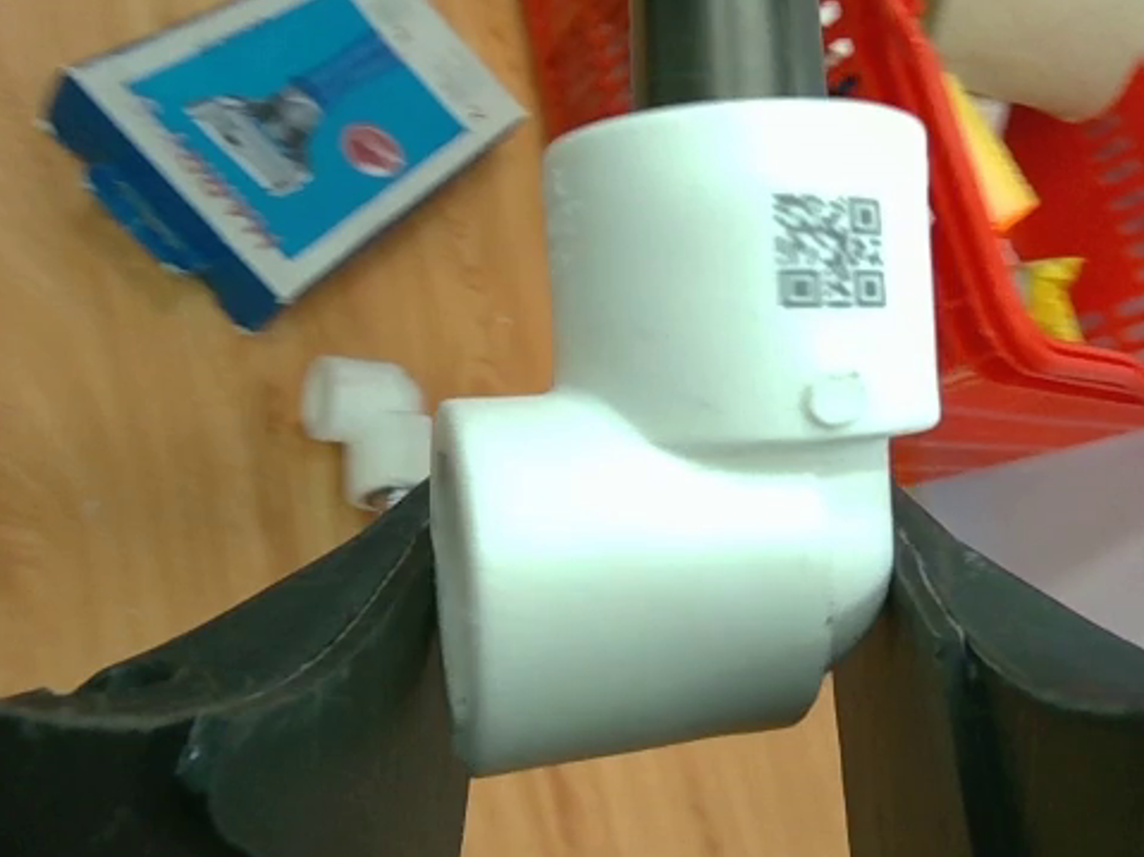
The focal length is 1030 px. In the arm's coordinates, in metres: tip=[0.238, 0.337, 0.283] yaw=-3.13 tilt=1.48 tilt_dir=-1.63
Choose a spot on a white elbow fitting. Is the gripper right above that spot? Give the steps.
White elbow fitting: at (662, 497)
Spot straight below the gripper: (614, 490)
Offset right in the picture ≈ -0.024 m (measured in the arm's xy plane; from this camera angle, the point appears right of the landing spot)
Offset up in the picture ≈ -0.023 m
Picture right, in the arm's axes = (cos(yaw), sin(yaw)) = (cos(-3.13), sin(-3.13)) = (-1.000, -0.012)
Picture up, in the arm's axes = (-sin(yaw), cos(yaw)) = (0.012, -1.000)
Move = offset right × picture right + offset up × picture up = -0.024 × (-1.000, -0.012) + (-0.023) × (0.012, -1.000) = (0.024, 0.023) m
Goal = tip + move = (0.238, 0.337) + (0.024, 0.023) = (0.262, 0.360) m
Distance to move = √(0.024² + 0.023²) = 0.033 m
Lined up (within 0.02 m)? 0.033 ≥ 0.02, so no
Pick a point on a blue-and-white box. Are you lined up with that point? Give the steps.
Blue-and-white box: at (268, 127)
Spot straight below the gripper: (614, 490)
Offset right in the picture ≈ -0.014 m
Offset up in the picture ≈ 0.247 m
Picture right, in the arm's axes = (cos(yaw), sin(yaw)) = (cos(-3.13), sin(-3.13)) = (-1.000, -0.012)
Picture up, in the arm's axes = (-sin(yaw), cos(yaw)) = (0.012, -1.000)
Move = offset right × picture right + offset up × picture up = -0.014 × (-1.000, -0.012) + 0.247 × (0.012, -1.000) = (0.017, -0.247) m
Goal = tip + move = (0.238, 0.337) + (0.017, -0.247) = (0.255, 0.090) m
Distance to move = √(0.017² + (-0.247)²) = 0.248 m
Lined up (within 0.02 m)? 0.248 ≥ 0.02, so no
